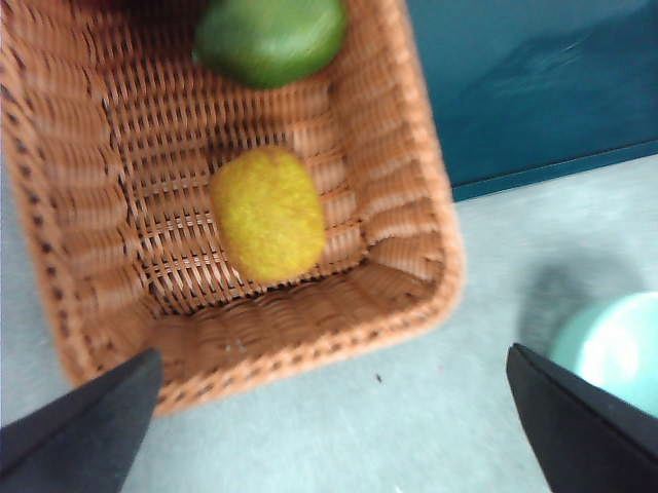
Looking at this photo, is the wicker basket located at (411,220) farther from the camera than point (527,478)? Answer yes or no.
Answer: no
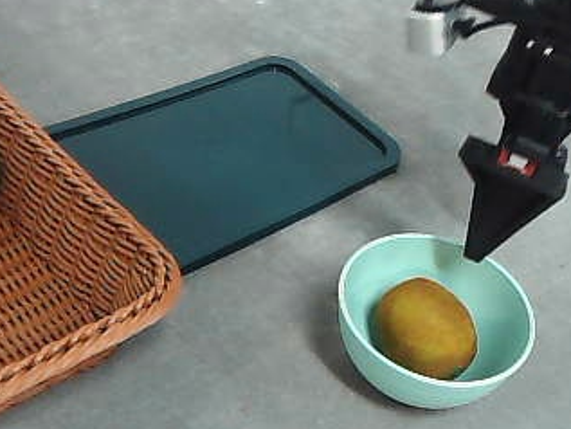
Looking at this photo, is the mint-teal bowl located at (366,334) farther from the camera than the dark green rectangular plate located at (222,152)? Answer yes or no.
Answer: no
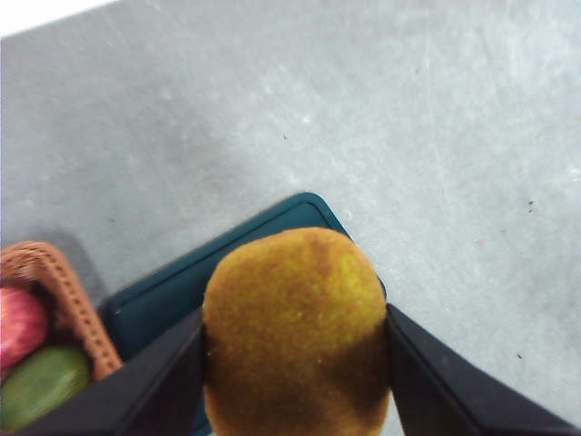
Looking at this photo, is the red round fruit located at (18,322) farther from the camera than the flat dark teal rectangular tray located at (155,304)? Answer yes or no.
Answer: no
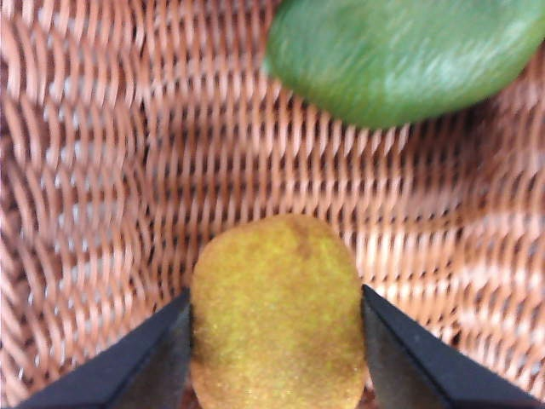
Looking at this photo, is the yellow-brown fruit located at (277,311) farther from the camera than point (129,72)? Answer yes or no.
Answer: no
